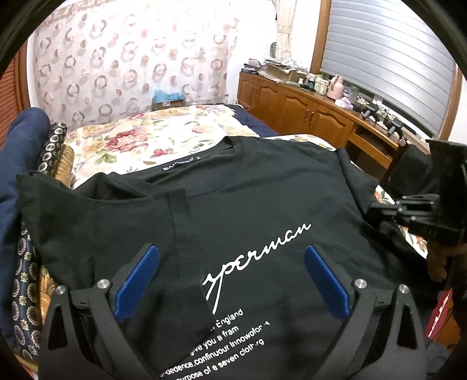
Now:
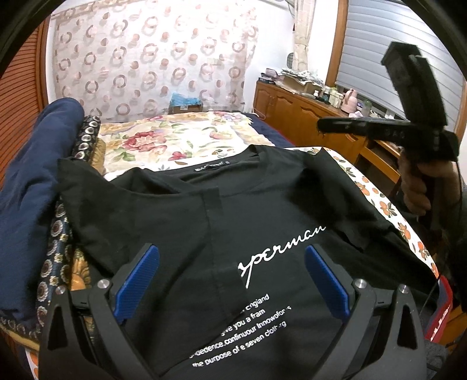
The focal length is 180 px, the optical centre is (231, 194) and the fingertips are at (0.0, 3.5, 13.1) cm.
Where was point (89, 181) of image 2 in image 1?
[49, 193]
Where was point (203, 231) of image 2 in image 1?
[169, 239]
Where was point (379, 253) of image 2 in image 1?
[373, 251]
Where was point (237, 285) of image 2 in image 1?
[203, 301]
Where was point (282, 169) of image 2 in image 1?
[260, 161]
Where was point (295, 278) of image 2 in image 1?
[276, 287]
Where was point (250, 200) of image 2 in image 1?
[223, 199]
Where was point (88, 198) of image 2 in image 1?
[49, 211]
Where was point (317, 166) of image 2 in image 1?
[301, 155]
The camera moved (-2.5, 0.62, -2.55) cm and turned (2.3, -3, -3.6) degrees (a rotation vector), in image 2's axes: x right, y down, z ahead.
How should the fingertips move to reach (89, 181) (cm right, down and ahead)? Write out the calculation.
Match in image 1: (49, 193)
Lens distortion: too large to triangulate
Depth ≈ 12.9 cm
Right of the camera ≈ -13.4 cm
Down from the camera ≈ -1.2 cm
From the fingertips = (right, down, depth) − fingertips = (-13.4, -1.2, 12.9) − (0.0, 3.5, 13.1) = (-13.4, -4.7, -0.2) cm
Between the fingers? no
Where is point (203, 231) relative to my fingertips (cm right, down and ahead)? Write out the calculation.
Match in image 1: (169, 239)
Lens distortion: too large to triangulate
Depth ≈ 18.7 cm
Right of the camera ≈ -3.0 cm
Down from the camera ≈ 4.0 cm
From the fingertips = (right, down, depth) − fingertips = (-3.0, 4.0, 18.7) − (0.0, 3.5, 13.1) = (-3.0, 0.5, 5.6) cm
Between the fingers? no
